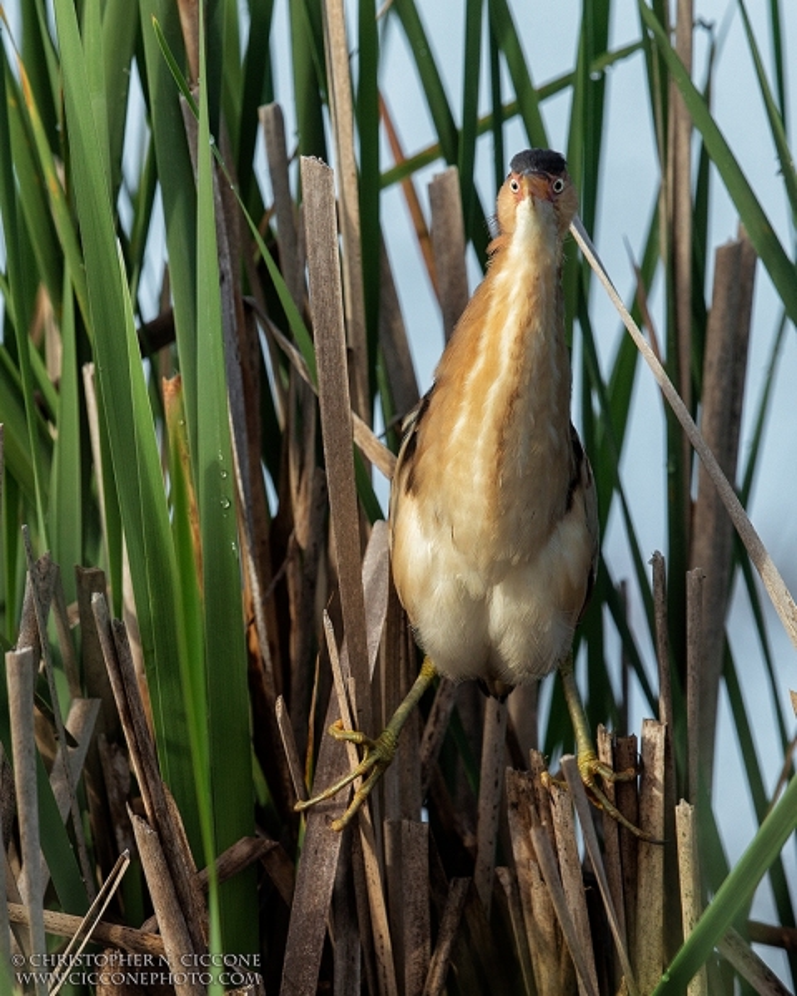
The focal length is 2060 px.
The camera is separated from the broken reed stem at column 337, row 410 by 730mm.
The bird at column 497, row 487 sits 806mm from the camera.
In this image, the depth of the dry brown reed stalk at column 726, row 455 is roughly 904mm.
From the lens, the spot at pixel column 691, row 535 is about 896mm away.
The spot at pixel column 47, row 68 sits 832mm from the camera.
